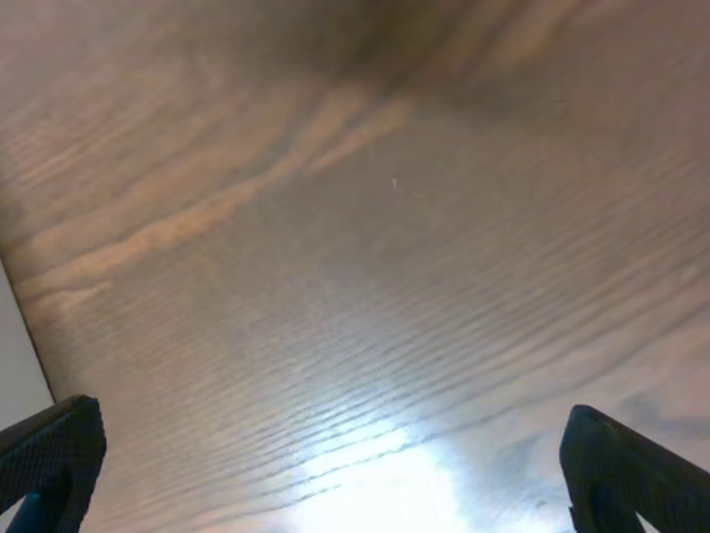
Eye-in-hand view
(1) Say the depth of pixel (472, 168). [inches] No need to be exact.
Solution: 10 in.
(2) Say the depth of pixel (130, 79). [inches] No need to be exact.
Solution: 11 in.
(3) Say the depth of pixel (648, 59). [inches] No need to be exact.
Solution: 10 in.
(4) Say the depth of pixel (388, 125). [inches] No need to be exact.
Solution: 10 in.
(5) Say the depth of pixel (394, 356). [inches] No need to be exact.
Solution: 11 in.
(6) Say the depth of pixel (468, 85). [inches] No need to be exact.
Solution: 10 in.
